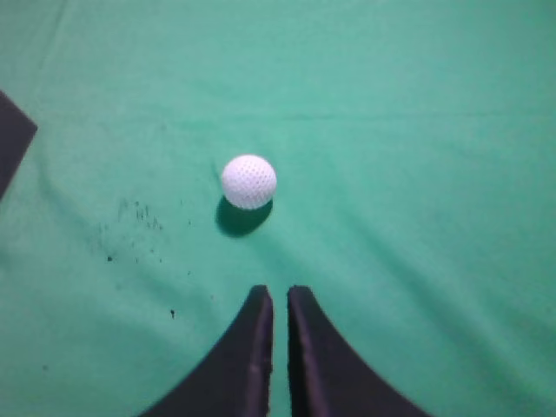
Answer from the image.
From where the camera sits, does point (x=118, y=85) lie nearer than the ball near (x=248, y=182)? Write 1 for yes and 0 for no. 0
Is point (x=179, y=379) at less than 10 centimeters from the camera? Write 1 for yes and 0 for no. 0
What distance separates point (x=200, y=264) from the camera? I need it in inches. around 11.9 inches
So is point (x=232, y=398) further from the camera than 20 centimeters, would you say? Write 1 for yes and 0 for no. 0
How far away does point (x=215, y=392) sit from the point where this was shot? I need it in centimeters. around 6.8 centimeters
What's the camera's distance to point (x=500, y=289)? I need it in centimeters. around 27.6 centimeters
